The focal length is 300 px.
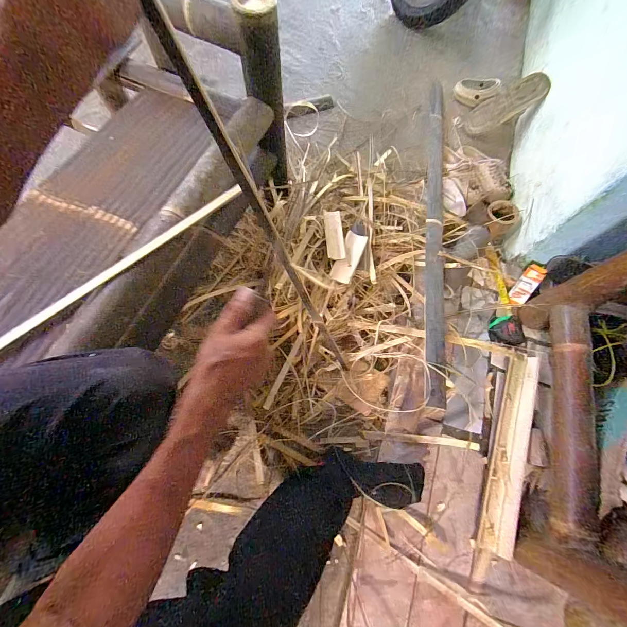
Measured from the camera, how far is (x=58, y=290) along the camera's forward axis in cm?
48.8

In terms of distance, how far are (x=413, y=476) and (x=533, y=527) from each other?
237 mm

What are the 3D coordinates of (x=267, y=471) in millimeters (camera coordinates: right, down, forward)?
(-106, 369, 702)

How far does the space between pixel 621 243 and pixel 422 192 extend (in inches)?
18.82

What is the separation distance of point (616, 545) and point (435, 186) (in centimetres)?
89.6

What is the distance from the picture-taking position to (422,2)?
1.258m

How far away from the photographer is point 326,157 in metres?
0.983

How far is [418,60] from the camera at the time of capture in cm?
120.4

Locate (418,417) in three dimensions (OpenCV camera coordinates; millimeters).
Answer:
(248, 244, 710)

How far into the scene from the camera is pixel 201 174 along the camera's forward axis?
581 mm

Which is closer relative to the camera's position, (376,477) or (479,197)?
(376,477)

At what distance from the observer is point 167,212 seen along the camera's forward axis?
1.802 feet

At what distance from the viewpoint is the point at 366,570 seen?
0.615 metres

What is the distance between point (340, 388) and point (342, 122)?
3.209ft

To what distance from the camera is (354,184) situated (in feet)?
3.056

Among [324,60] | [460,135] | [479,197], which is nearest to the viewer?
[479,197]

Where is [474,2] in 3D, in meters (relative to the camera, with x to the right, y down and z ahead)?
(0.623, -1.203, 1.168)

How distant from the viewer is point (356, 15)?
4.378 feet

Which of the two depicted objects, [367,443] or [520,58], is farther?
[520,58]

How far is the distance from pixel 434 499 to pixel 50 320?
80.1 cm

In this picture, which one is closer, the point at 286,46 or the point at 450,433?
the point at 450,433

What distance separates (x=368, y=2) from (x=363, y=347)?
5.204 ft

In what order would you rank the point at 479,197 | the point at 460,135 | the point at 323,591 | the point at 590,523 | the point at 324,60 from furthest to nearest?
the point at 324,60
the point at 460,135
the point at 479,197
the point at 323,591
the point at 590,523
